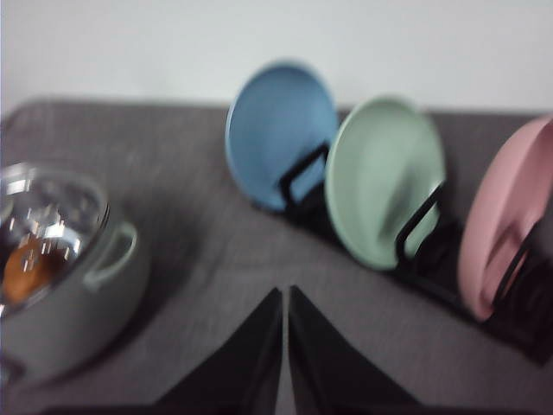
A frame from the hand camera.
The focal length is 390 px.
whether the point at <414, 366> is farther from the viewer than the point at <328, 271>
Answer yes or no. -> no
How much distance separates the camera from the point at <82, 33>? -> 82.7cm
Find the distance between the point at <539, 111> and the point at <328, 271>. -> 48.4cm
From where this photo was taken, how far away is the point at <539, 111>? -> 67.0cm
